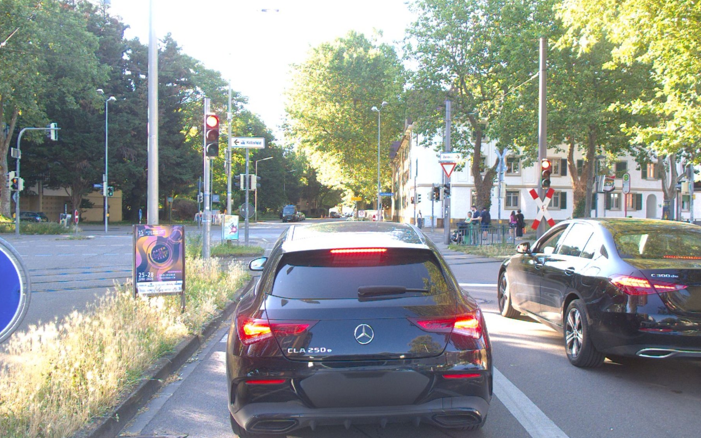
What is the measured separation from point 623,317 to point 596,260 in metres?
0.86

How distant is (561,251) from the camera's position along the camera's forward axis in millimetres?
7199

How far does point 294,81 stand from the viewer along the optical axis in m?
64.8

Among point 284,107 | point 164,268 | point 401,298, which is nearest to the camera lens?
point 401,298

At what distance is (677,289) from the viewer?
17.5ft

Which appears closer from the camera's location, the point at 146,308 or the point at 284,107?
the point at 146,308

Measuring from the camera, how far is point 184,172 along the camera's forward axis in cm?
5907

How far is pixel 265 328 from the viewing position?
3.65 meters

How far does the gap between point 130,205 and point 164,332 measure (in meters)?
72.4

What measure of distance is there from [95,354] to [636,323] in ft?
15.2

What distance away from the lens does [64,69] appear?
43055 millimetres

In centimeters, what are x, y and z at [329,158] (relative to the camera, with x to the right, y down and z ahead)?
(-219, -609, 6571)

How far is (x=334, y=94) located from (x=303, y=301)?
60886 millimetres

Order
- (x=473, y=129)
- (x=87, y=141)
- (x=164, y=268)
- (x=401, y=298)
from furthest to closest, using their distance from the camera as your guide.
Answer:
(x=87, y=141) > (x=473, y=129) > (x=164, y=268) > (x=401, y=298)

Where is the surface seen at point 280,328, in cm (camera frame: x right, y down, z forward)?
(-40, 61, 366)

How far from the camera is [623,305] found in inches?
218

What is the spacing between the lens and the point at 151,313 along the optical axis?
305 inches

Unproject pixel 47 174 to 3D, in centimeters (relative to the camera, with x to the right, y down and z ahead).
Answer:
(-2791, -396, 5798)

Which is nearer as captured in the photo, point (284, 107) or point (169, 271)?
point (169, 271)

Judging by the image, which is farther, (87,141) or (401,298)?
(87,141)

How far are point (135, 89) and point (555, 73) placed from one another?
41.8m

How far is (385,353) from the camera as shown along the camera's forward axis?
3.59m

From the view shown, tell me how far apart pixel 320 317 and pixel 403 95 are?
1644 inches
